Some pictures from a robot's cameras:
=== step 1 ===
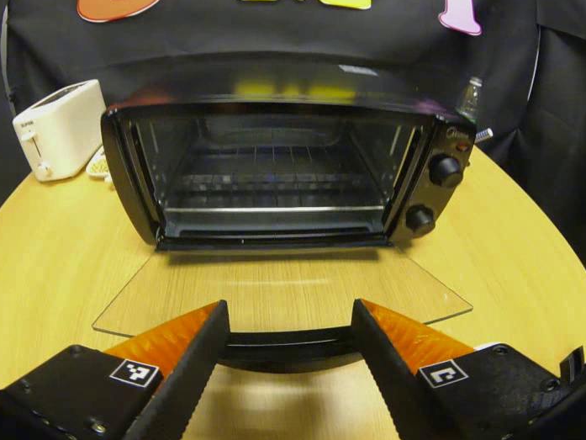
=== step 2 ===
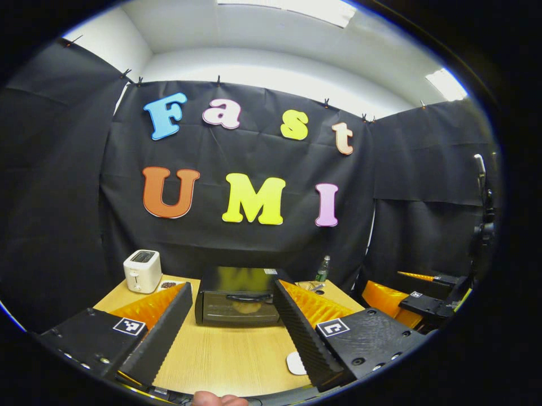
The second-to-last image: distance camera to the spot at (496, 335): 21cm
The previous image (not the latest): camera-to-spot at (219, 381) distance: 19cm
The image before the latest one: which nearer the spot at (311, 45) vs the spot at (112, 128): the spot at (112, 128)
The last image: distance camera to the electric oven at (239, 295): 43cm
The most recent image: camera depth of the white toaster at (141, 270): 48cm
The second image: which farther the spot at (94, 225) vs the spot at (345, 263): the spot at (345, 263)
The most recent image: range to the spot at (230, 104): 90cm
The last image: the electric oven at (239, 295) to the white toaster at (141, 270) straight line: 38cm
